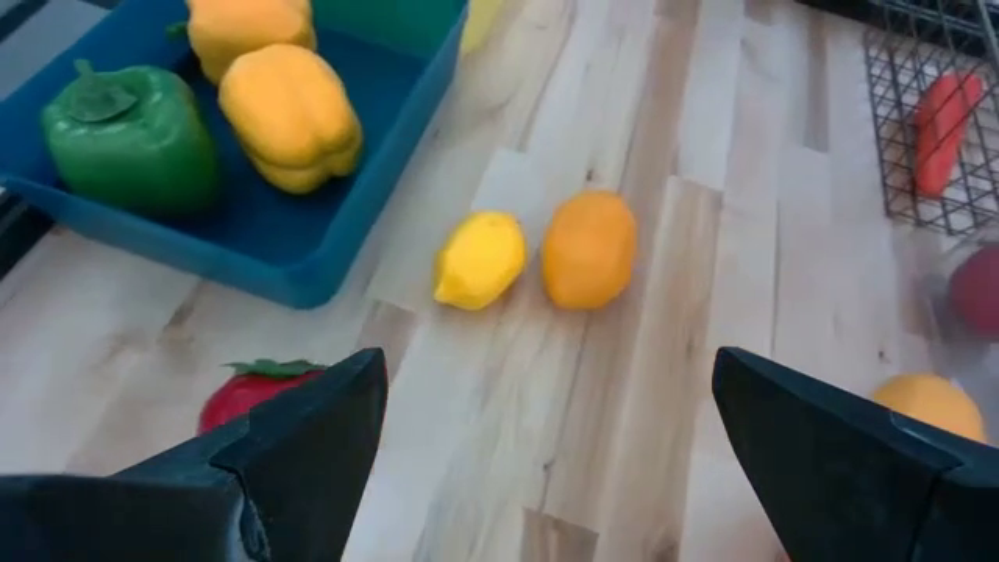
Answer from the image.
If the yellow pepper near x=283, y=94 started tipping sideways toward the orange fruit near x=590, y=236, which side of the yellow pepper near x=283, y=94, left or right as the camera sees it, would need a brace?
right
From the viewpoint of someone standing in front of the camera but facing toward the lens, on which side, right or left, does the yellow pepper near x=283, y=94 sit relative to the yellow lemon near x=484, y=252?
right
Suppose the yellow lemon near x=484, y=252 and the green pepper near x=127, y=133 switched positions. On which side of the green pepper near x=127, y=133 would the yellow lemon near x=484, y=252 then be, right or left?
left
To have a horizontal scan of the image reach the orange fruit near x=590, y=236 only after the green pepper near x=127, y=133, should it begin at the right or left edge?
left
